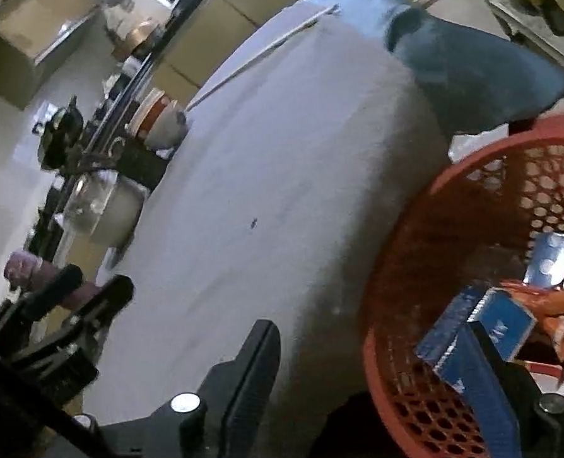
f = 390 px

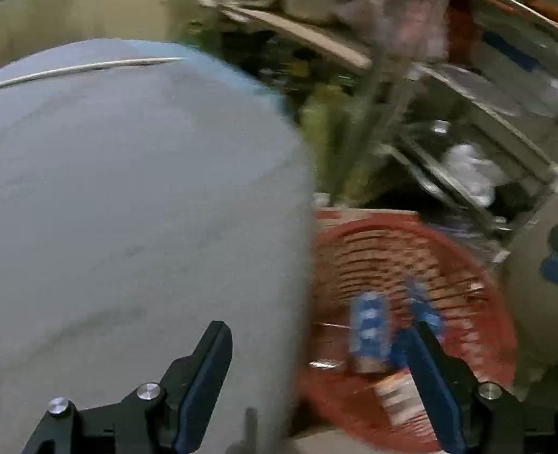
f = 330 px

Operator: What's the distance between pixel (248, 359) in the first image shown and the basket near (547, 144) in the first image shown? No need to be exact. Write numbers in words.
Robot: twenty-four centimetres
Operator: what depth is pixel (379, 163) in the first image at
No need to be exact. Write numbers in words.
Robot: twenty-six centimetres
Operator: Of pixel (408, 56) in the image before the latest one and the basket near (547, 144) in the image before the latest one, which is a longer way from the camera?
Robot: pixel (408, 56) in the image before the latest one
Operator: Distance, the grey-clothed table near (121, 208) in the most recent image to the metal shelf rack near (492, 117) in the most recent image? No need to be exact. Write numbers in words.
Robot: fifty centimetres
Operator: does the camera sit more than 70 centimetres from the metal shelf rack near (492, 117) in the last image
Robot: no
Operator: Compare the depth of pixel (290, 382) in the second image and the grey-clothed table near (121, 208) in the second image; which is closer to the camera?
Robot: pixel (290, 382) in the second image
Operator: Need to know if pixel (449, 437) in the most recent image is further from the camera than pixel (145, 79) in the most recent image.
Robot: no
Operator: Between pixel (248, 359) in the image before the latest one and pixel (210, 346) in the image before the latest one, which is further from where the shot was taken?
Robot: pixel (210, 346) in the image before the latest one
